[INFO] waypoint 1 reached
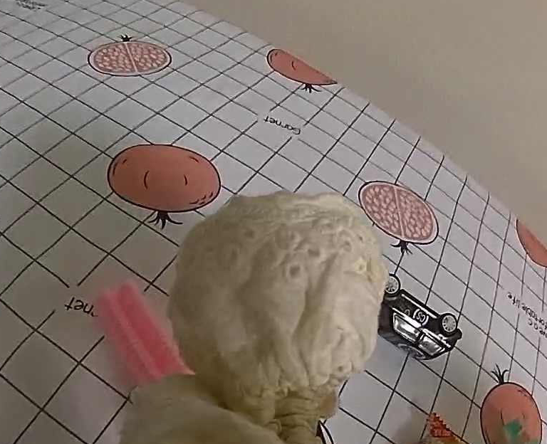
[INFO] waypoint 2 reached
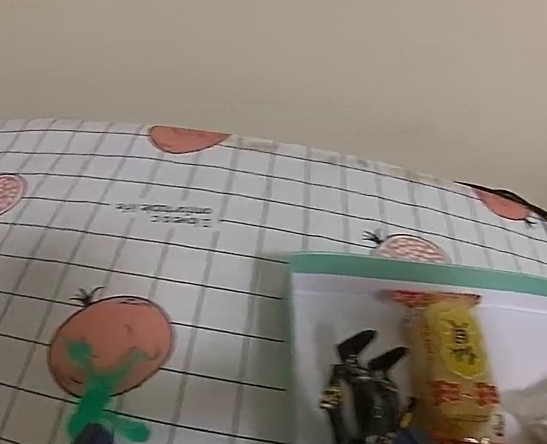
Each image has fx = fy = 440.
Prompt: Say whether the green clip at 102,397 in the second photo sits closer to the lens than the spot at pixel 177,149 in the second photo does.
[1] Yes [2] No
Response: 1

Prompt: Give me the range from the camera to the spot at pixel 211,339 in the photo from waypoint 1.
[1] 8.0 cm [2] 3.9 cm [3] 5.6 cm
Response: 1

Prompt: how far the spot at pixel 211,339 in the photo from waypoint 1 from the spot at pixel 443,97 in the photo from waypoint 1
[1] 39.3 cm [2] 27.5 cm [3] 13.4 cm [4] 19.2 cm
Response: 1

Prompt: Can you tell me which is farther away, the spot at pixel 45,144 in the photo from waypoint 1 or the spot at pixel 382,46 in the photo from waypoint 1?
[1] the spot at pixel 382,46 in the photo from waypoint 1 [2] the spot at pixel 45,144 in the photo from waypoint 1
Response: 1

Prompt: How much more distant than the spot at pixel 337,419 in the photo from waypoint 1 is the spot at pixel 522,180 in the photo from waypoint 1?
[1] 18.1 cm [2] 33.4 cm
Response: 1

